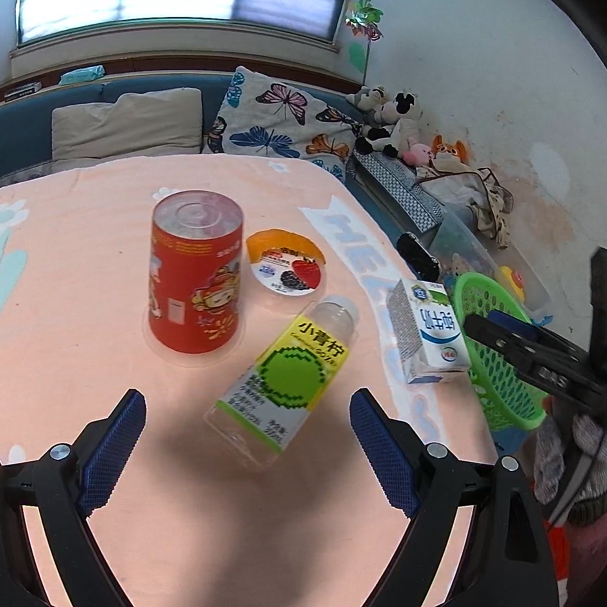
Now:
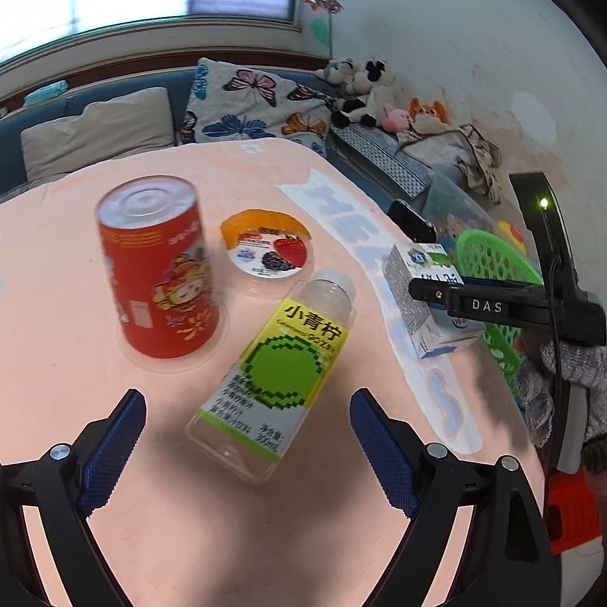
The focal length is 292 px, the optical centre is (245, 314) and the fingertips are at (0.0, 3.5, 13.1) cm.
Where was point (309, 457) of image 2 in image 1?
[301, 455]
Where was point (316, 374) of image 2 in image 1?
[319, 383]
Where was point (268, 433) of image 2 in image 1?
[274, 427]
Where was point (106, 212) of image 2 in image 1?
[161, 218]
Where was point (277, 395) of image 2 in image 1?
[285, 397]
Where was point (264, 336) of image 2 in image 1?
[279, 345]
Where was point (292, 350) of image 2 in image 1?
[302, 361]
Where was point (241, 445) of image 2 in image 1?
[250, 435]
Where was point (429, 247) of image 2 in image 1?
[431, 286]
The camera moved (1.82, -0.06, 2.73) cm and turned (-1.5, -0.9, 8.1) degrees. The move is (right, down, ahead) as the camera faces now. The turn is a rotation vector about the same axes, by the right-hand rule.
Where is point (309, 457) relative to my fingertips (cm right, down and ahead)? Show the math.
In image 1: (301, 455)
Lens distortion: large, but it has little effect on this depth
With the camera's turn undone = (301, 455) rotated by (1.5, 0.9, -8.1) degrees = (324, 437)
Parallax in y = 437 - 457 = -20 px
Pixels from centre = 437 - 314 = 123 px
Depth = (focal length * move down - pixels from centre * move ahead) / parallax = (292 * (-0.06) - 123 * 2.73) / (-20) = (-17.52 - 335.79) / (-20) = -353.31 / (-20) = 17.7 cm
Right of the camera ≈ 4.3 cm
Down from the camera ≈ 9.6 cm
From the fingertips = (right, down, depth) - fingertips = (4.3, 9.6, 17.7) - (0.0, 3.5, 13.1) = (4.3, 6.1, 4.6) cm
Would closing now pinch that exact spot? no
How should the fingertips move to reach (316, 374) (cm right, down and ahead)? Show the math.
In image 1: (319, 383)
Lens distortion: too large to triangulate
Estimated depth ≈ 16.7 cm
Right of the camera ≈ 4.2 cm
Down from the camera ≈ 3.5 cm
From the fingertips = (right, down, depth) - fingertips = (4.2, 3.5, 16.7) - (0.0, 3.5, 13.1) = (4.2, 0.0, 3.6) cm
Would closing now pinch that exact spot? no
